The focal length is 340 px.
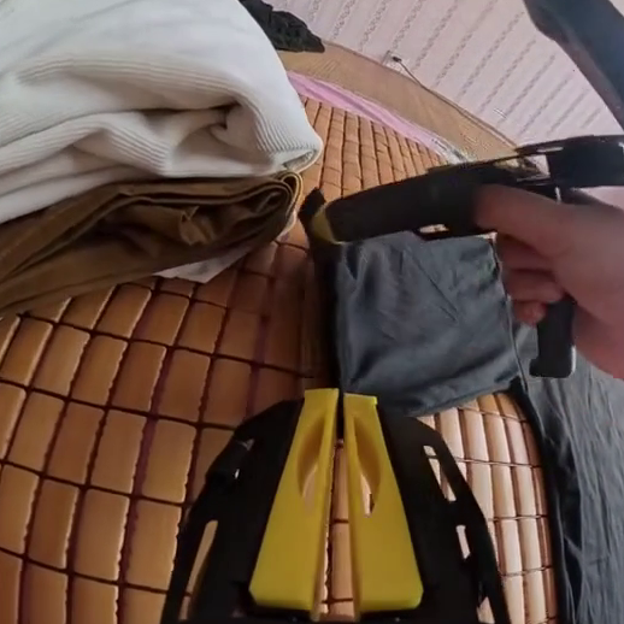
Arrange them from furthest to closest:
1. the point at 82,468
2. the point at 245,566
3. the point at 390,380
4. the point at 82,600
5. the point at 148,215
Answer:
the point at 390,380
the point at 148,215
the point at 82,468
the point at 82,600
the point at 245,566

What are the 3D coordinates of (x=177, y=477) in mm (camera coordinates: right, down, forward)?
(-69, 78, 147)

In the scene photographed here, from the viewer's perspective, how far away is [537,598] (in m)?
0.159

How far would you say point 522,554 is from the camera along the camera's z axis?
0.586 feet

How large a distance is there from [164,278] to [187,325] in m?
0.041

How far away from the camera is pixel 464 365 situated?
0.272m

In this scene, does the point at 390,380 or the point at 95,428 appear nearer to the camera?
the point at 95,428

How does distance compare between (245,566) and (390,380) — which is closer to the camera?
(245,566)

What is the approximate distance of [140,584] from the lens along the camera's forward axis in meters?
0.109

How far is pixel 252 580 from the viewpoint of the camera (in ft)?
0.175

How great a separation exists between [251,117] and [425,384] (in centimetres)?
21.4

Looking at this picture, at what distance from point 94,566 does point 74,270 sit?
14.9cm

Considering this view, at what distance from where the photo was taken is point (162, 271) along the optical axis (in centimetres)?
21.1

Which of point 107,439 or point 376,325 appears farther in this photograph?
point 376,325

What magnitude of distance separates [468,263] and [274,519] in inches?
15.16

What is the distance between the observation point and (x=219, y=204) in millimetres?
200

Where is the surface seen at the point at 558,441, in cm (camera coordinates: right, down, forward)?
(23.4, 11.2, 25.0)

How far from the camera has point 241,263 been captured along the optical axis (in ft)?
0.824

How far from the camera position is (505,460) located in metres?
0.227

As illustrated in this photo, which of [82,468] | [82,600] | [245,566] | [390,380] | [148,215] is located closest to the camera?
[245,566]

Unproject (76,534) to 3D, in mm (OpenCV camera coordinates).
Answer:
(-114, 94, 113)

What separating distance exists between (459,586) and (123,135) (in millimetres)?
210

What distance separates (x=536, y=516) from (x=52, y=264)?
38.1 cm
